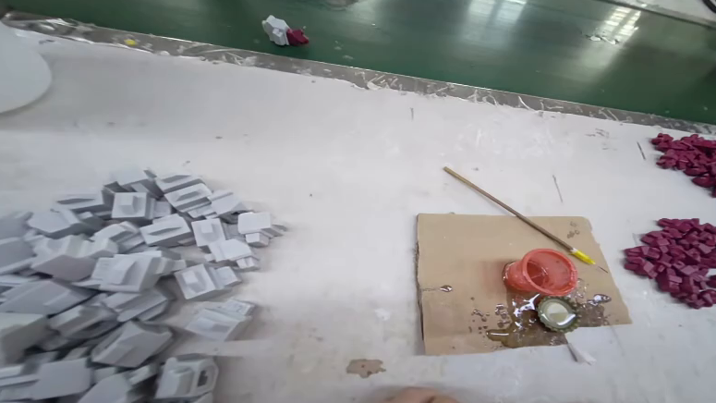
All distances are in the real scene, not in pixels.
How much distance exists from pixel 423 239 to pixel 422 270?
2.9cm

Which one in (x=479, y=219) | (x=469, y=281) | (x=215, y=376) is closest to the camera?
(x=215, y=376)

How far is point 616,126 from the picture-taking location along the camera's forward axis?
28.1 centimetres

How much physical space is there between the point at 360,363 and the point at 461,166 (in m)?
0.206

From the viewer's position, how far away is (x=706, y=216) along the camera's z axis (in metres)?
0.216

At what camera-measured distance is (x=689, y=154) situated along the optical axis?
9.82 inches

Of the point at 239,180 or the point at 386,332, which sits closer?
the point at 386,332

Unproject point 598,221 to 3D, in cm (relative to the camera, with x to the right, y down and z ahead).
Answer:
(20.9, 2.2, 21.2)

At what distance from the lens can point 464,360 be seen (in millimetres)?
153

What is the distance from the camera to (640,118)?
0.293 meters

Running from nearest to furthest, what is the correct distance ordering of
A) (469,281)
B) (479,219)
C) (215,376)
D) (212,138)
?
1. (215,376)
2. (469,281)
3. (479,219)
4. (212,138)

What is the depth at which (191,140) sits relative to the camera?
0.243 meters

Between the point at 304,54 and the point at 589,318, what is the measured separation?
0.394m

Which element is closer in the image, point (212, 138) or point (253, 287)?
point (253, 287)

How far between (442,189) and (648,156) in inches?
9.86

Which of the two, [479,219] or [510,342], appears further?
[479,219]

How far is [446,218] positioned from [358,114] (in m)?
0.147

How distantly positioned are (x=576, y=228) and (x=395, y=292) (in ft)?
0.533

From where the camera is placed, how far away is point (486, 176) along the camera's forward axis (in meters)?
0.237

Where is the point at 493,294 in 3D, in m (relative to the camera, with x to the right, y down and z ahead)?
(0.091, 0.082, 0.172)

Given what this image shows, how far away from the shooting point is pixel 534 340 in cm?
15.3

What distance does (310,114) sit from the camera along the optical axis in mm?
265

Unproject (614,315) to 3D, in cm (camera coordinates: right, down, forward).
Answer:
(17.9, 10.5, 15.8)
